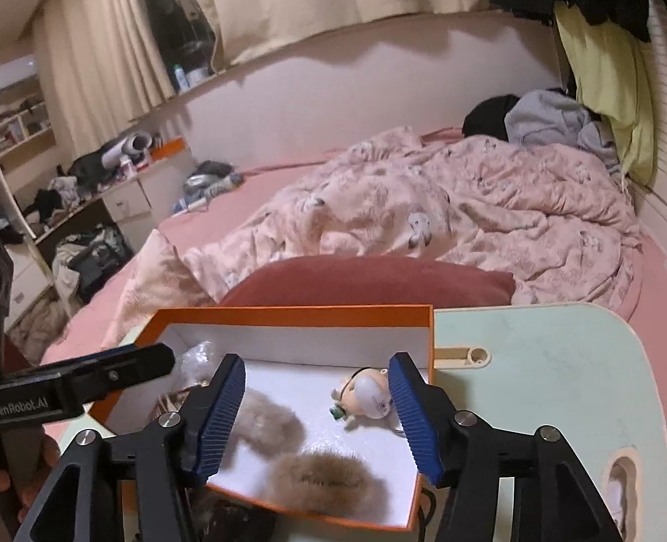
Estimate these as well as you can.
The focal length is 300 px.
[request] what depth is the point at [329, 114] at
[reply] About 120.9cm.
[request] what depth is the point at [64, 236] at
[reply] About 137.4cm.
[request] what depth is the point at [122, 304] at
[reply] About 39.9cm.
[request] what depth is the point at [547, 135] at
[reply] About 73.4cm.
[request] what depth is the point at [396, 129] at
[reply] About 103.5cm.
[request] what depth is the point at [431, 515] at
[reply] About 12.9cm.
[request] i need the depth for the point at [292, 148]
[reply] About 135.3cm.
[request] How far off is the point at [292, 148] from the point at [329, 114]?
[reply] About 25.2cm.
